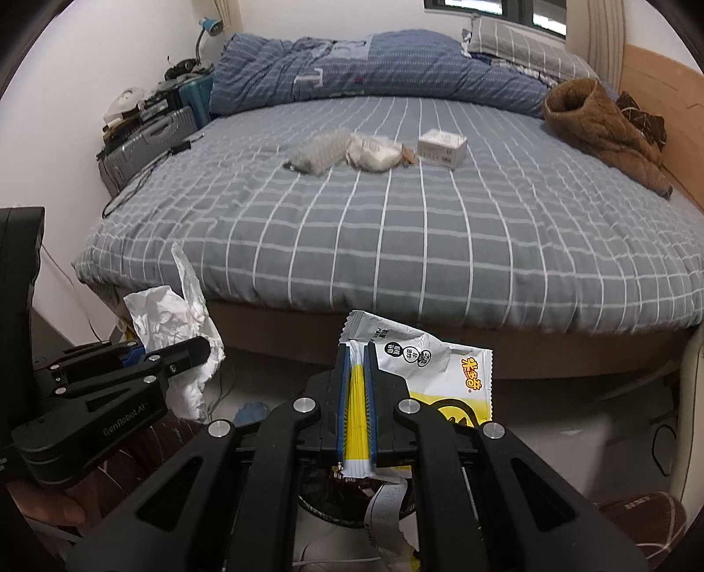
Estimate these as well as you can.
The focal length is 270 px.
[request] Checking: how far is the spot at pixel x=221, y=120 from my camera right now (cm)?
[reply] Around 90.9 cm.
[request] I want to know how far the spot at pixel x=339, y=188 is from the camera. In cm, please.
[reply] Around 37.1 cm.
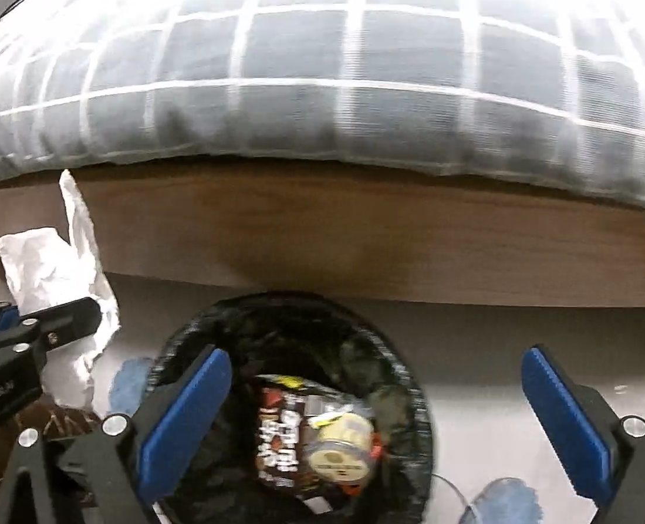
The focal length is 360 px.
[request] Checking: how far is the spot at pixel x=216, y=323 from my camera right now (cm)?
[reply] Around 33.8 cm.
[request] I want to know how far the spot at pixel x=556, y=1 is from the camera. In cm, please.
[reply] Around 11.6 cm.
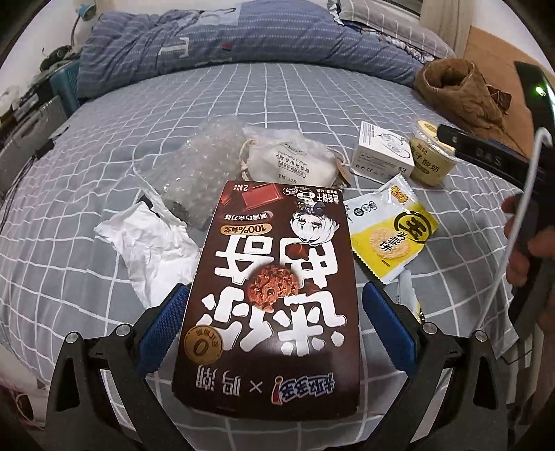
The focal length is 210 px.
[request] Checking: how far is the spot at pixel x=312, y=157 from my camera right now (cm)?
[reply] Around 19.7 cm.
[request] I want to know how far the spot at pixel x=308, y=323 is from the camera. In cm, please.
[reply] Around 9.4 cm.
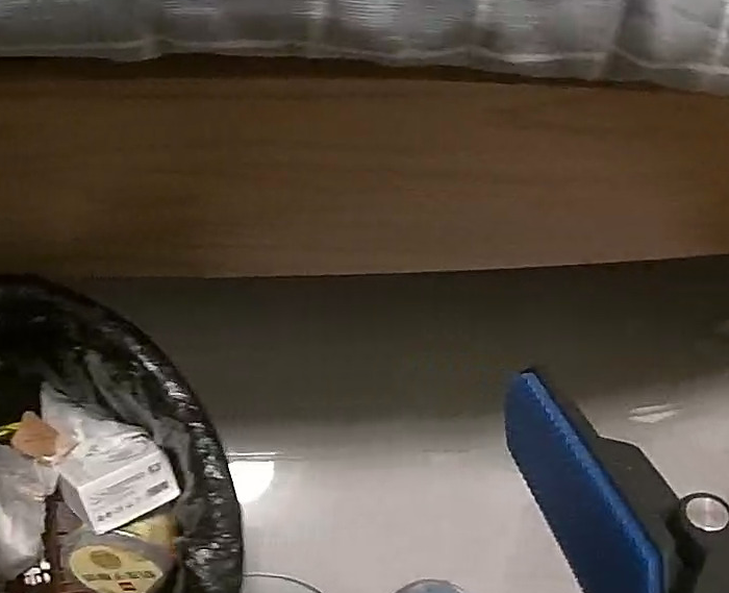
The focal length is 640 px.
[request] Checking: how far is the spot at pixel x=563, y=36 from my camera right now (cm)?
[reply] Around 17.8 cm.
[request] I want to know how far the spot at pixel x=311, y=573 is from the camera. In cm, please.
[reply] Around 53.2 cm.
